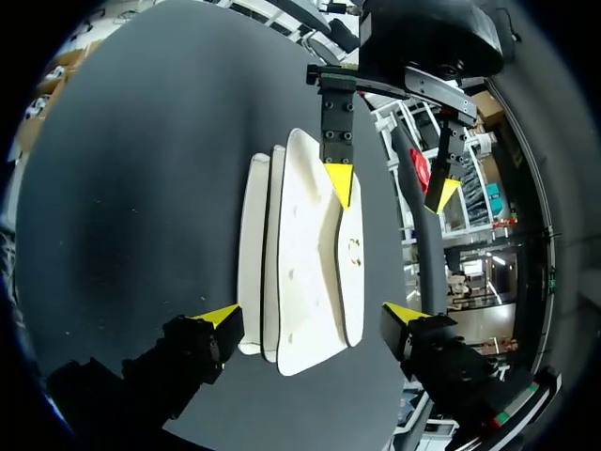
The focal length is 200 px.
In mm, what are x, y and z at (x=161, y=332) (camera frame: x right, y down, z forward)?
(-112, 74, 104)

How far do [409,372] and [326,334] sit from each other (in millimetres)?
95

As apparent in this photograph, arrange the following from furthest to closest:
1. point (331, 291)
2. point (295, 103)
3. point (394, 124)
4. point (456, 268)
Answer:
point (456, 268)
point (394, 124)
point (295, 103)
point (331, 291)

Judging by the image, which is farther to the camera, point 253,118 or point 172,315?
point 253,118

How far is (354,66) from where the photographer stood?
101 mm

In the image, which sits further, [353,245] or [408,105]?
[408,105]

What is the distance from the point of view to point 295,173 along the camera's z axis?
0.149 meters

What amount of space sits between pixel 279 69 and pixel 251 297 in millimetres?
355

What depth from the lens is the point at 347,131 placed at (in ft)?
0.398

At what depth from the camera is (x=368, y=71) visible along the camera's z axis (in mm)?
96

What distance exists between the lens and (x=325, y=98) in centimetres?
10.9

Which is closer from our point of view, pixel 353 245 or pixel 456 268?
pixel 353 245

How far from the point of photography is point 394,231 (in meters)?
0.475

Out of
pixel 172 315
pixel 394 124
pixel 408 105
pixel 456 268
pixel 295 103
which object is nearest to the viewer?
pixel 172 315

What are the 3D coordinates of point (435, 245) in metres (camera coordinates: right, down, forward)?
(0.740, 0.074, 1.023)

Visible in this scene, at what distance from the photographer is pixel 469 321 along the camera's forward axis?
322.0 centimetres

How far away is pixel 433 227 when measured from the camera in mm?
1053

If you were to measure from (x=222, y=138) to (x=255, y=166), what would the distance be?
0.048 meters

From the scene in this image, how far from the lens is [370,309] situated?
0.322m

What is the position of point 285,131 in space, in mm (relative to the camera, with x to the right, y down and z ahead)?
(-35, -137, 240)

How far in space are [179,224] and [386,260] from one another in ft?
1.251

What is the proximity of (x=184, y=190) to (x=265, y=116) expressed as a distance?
147 millimetres
